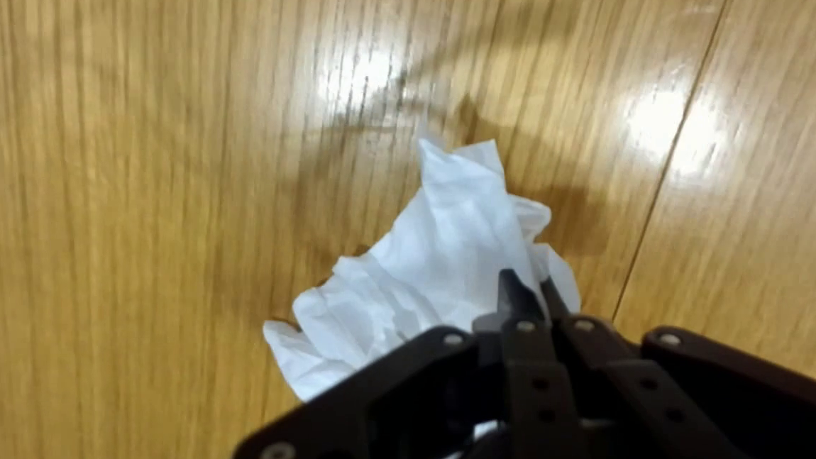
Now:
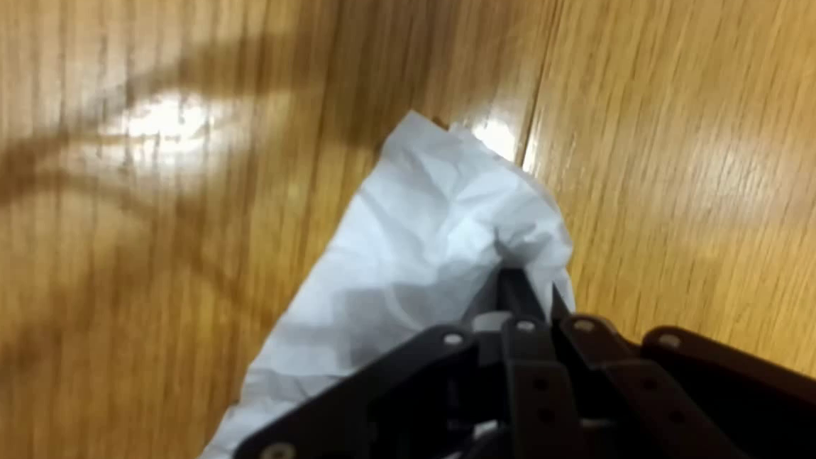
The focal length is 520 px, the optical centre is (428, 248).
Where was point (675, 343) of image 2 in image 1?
on the gripper
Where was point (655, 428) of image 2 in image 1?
on the gripper
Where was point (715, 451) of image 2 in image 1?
on the gripper
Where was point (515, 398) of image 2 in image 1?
on the gripper
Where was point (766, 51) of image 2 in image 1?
out of view
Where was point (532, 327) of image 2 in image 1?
on the gripper
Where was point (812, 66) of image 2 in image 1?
out of view
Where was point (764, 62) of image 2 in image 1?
out of view
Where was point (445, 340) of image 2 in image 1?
on the gripper
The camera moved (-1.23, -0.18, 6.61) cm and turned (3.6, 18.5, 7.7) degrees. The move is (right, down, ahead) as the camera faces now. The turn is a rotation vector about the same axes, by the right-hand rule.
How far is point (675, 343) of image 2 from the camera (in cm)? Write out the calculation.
Same point in image 1: it moves with the camera, so can't triangulate
Depth ~ 11.9 cm
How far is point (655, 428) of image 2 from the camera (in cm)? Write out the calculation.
Same point in image 1: it moves with the camera, so can't triangulate
Depth ~ 8.6 cm
